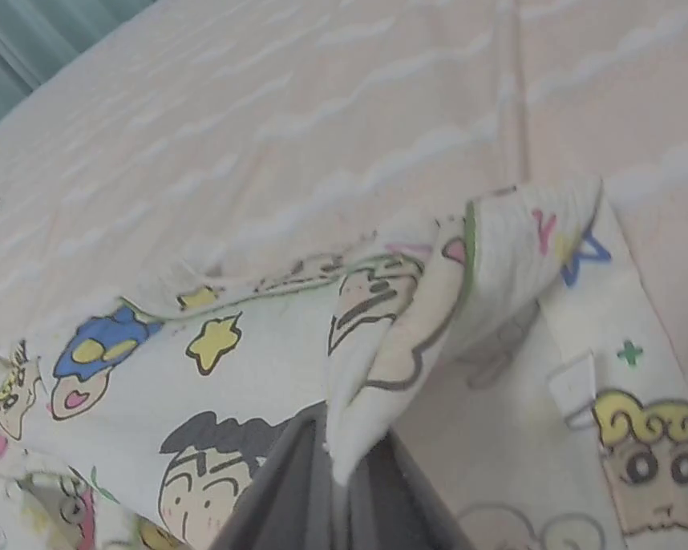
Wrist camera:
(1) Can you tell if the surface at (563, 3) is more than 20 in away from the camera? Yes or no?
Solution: No.
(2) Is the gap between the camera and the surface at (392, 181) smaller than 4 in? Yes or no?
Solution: No.
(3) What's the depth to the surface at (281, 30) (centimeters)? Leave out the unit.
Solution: 35.5
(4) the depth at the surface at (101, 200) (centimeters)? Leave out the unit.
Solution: 32.6
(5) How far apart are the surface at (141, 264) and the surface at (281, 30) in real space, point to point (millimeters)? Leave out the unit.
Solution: 265
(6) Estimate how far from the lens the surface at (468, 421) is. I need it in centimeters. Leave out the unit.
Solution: 12.7
